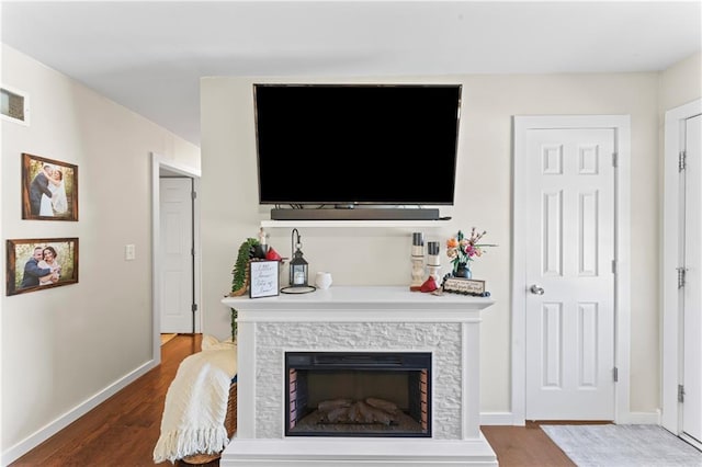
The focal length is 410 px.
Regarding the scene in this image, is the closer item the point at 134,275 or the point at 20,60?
the point at 20,60

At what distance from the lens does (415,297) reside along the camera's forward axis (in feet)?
7.60

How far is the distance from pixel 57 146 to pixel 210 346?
1.67 m

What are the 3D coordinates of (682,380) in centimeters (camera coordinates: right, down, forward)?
(209, 93, 258)

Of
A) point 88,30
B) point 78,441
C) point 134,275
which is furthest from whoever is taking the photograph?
point 134,275

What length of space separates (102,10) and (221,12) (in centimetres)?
55

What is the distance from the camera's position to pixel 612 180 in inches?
107

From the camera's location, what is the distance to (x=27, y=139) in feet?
8.07

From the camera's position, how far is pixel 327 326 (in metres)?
2.29

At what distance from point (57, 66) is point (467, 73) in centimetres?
265

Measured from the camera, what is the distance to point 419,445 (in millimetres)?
2254

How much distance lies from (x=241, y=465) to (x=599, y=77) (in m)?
3.24

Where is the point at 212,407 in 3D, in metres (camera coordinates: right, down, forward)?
(-0.76, 0.95, 2.24)

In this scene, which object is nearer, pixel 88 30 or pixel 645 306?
pixel 88 30

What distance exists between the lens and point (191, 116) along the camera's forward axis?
3.62 meters

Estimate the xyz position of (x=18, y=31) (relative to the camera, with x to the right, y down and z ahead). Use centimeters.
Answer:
(-175, -106, 215)

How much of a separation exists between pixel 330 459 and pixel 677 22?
288cm

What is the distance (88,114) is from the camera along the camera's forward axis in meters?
3.00

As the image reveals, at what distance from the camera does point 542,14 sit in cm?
195

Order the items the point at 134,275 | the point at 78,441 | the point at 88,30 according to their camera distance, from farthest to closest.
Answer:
the point at 134,275, the point at 78,441, the point at 88,30

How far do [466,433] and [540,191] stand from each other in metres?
1.59

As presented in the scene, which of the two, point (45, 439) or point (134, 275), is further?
point (134, 275)

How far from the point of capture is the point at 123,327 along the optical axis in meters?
3.42
